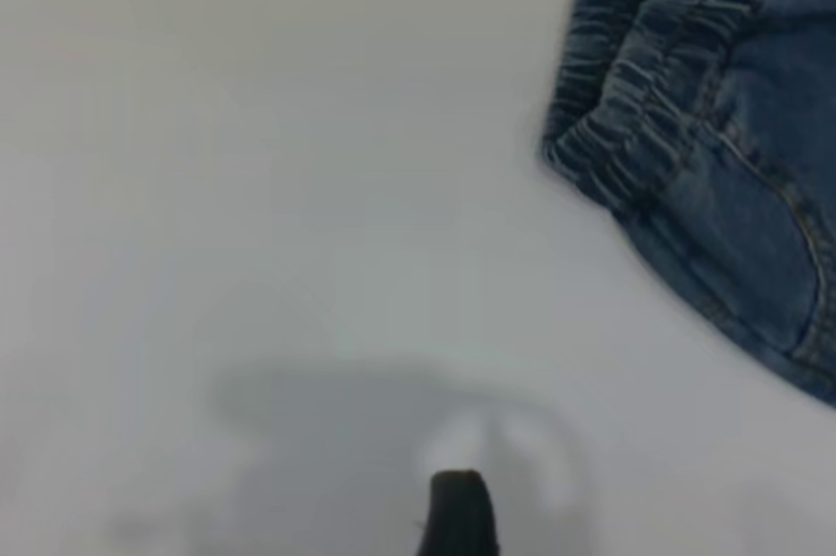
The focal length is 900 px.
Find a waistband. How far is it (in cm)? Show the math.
Pixel: (654, 31)
Edge pixels: (570, 26), (712, 97)
Size in the image = sqrt((712 - 570)^2 + (97 - 26)^2) = 159 px
Real size ≈ 6.3 cm
Depth = focal length * real size / size in the image = 900 * 6.3 / 159 = 35.7 cm
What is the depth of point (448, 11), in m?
0.38
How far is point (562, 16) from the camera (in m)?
0.38
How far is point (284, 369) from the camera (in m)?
0.36
